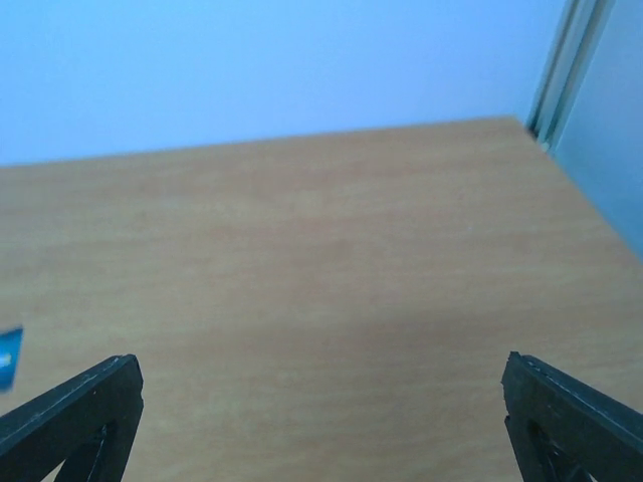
In the actual world, pixel <229, 207> is how far from pixel <237, 260>? A rough figure will do. -> 7 cm.
From the camera, how far is pixel <237, 260>? A rough figure will do. -> 32 cm.
how much further is pixel <428, 131> than pixel <229, 207> from the cam
A rough figure will do. -> 7 cm.
Find the distance between pixel <599, 149> and pixel <301, 414>. A rough figure will do. -> 38 cm.
